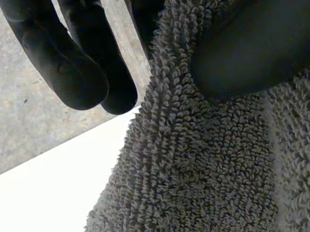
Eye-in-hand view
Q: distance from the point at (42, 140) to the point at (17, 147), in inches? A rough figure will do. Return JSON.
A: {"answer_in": 2}
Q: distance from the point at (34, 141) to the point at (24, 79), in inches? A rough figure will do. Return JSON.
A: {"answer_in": 5}
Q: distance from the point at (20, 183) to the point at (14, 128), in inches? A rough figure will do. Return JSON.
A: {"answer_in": 5}
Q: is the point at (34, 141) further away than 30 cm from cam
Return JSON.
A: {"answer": true}
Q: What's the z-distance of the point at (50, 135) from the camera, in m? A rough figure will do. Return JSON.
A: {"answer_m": 0.62}
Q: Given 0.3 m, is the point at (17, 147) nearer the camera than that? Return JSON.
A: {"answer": false}
